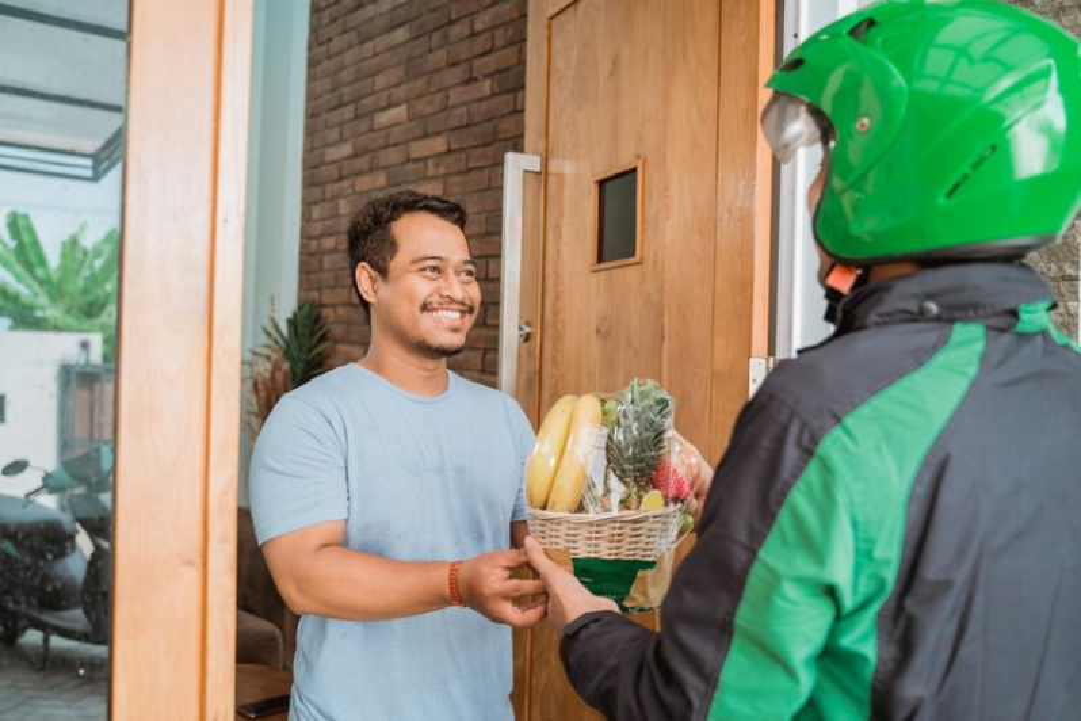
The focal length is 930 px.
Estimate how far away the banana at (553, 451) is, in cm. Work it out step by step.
Endpoints: (567, 394), (531, 508)
Actual size: about 16.4 cm
Apparent size = sqrt((567 - 531)^2 + (508 - 394)^2) = 120 px
Distance = focal length * actual size / apparent size = 930 * 16.4 / 120 = 127.1 cm
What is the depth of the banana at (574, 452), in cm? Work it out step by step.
Endpoints: (594, 395), (560, 512)
Actual size: about 16.4 cm
Apparent size = sqrt((594 - 560)^2 + (512 - 395)^2) = 122 px
Distance = focal length * actual size / apparent size = 930 * 16.4 / 122 = 125.0 cm
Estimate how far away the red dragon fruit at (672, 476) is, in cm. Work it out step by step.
Endpoints: (657, 467), (690, 500)
Actual size: about 6.5 cm
Apparent size = sqrt((690 - 657)^2 + (500 - 467)^2) = 47 px
Distance = focal length * actual size / apparent size = 930 * 6.5 / 47 = 128.6 cm
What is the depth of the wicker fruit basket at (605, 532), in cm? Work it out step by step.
Endpoints: (528, 527), (681, 524)
Actual size: about 20.1 cm
Apparent size = sqrt((681 - 528)^2 + (527 - 524)^2) = 153 px
Distance = focal length * actual size / apparent size = 930 * 20.1 / 153 = 122.2 cm
